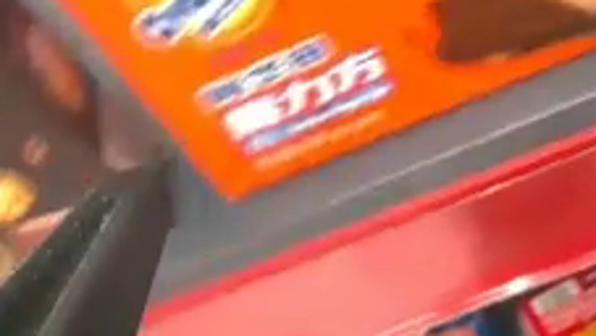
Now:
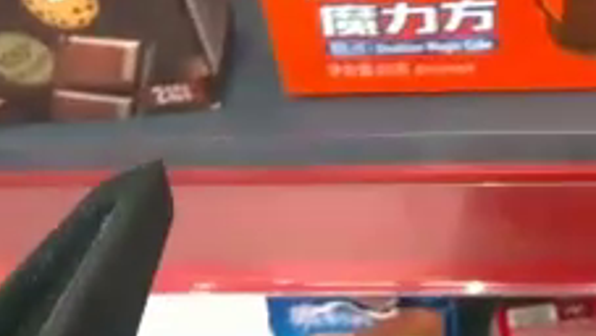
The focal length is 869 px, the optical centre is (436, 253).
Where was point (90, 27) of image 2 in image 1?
[31, 211]
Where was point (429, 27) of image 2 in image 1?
[327, 94]
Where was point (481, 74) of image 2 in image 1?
[392, 115]
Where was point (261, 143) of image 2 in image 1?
[222, 252]
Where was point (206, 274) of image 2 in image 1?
out of view
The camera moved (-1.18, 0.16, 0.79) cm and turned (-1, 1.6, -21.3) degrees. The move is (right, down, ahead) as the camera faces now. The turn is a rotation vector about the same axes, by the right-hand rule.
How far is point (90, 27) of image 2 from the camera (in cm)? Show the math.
In image 1: (31, 211)
Lens distortion: small
Without the rotation = (31, 211) rotated by (1, -1.6, 21.3) degrees = (47, 44)
Disparity in x = 47 - 90 = -43 px
Pixels from centre = 47 - 436 = -389 px
Depth = (focal length * move right - pixels from centre * move ahead) / disparity = (869 * (-1.18) - (-389) * 0.79) / (-43) = (-1025.42 - (-307.31)) / (-43) = -718.11 / (-43) = 16.7 cm
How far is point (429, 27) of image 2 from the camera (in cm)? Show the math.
In image 1: (327, 94)
Lens distortion: small
Without the rotation = (327, 94) rotated by (1, -1.6, 21.3) degrees = (371, 45)
Disparity in x = 371 - 429 = -58 px
Pixels from centre = 371 - 436 = -65 px
Depth = (focal length * move right - pixels from centre * move ahead) / disparity = (869 * (-1.18) - (-65) * 0.79) / (-58) = (-1025.42 - (-51.35)) / (-58) = -974.07 / (-58) = 16.8 cm
